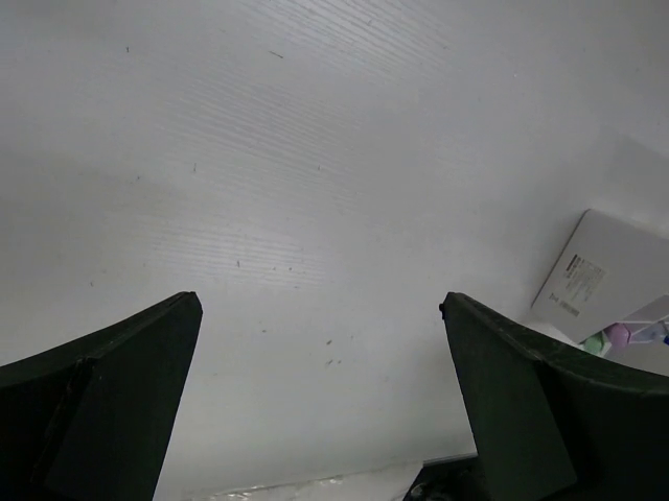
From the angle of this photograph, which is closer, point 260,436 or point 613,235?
point 260,436

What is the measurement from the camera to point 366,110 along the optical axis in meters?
0.294

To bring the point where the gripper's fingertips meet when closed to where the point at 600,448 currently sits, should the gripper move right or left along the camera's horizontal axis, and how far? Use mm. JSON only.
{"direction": "right", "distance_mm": 47}

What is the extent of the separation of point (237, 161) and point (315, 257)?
10.3 centimetres

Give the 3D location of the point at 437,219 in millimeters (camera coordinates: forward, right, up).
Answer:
(376, 92, 34)

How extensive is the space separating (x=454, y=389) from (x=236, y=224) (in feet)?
1.268

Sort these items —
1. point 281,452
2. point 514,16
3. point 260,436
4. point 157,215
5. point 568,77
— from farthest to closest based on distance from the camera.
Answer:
point 281,452, point 260,436, point 568,77, point 514,16, point 157,215

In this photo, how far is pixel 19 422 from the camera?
0.215ft

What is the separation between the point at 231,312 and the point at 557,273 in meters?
0.390

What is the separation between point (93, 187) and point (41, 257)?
0.056 metres

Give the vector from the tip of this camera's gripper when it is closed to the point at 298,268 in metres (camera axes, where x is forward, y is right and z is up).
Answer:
(0.186, -0.026, 0.006)

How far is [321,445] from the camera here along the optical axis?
0.468 metres

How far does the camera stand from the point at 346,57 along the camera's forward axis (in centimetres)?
27.0

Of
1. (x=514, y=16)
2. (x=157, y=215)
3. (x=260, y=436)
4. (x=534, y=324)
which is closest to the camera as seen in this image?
(x=157, y=215)

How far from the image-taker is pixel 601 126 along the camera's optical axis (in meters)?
0.413

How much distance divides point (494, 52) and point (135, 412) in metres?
0.340

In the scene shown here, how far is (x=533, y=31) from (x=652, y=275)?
268 mm

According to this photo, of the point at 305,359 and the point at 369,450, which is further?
the point at 369,450

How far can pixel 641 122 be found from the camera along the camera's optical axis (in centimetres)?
43.6

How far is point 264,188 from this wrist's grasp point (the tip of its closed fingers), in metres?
0.161

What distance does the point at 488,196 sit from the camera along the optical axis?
1.281 feet

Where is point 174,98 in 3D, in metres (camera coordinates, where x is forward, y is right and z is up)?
(0.239, -0.096, 0.093)

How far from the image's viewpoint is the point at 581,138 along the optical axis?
1.336 feet

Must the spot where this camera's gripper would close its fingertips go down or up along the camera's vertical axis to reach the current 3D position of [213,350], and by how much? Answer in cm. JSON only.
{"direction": "down", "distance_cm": 6.2}

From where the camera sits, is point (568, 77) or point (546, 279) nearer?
point (568, 77)

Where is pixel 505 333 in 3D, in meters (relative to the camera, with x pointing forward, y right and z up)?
(0.101, 0.042, -0.019)

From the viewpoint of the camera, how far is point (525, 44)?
32.4 centimetres
